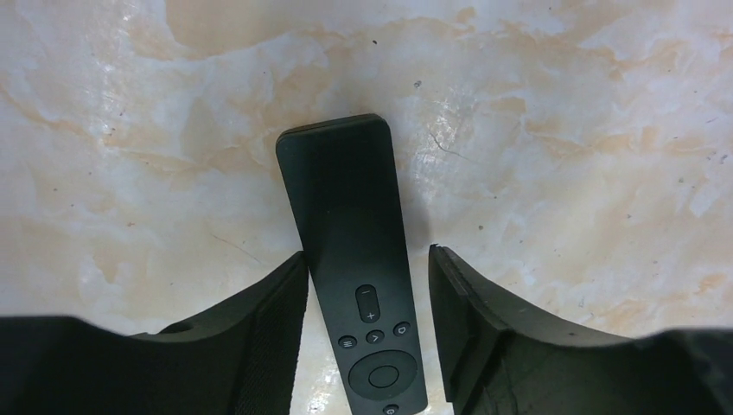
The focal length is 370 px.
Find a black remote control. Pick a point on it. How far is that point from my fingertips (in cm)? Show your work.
Where the fingertips would meet: pixel (372, 256), depth ≈ 14.9 cm
Black remote control: pixel (334, 153), depth ≈ 12.4 cm
Ahead = object depth - fingertip depth = 12.4 - 14.9 = -2.5 cm
Right of the fingertips ≈ -1.3 cm
Down from the fingertips ≈ -3.7 cm
Total distance = sqrt(ahead^2 + right^2 + down^2) = sqrt((-2.5)^2 + (-1.3)^2 + (-3.7)^2) = 4.7 cm
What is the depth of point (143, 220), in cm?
13.6
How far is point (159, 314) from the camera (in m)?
0.154
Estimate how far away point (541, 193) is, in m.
0.156
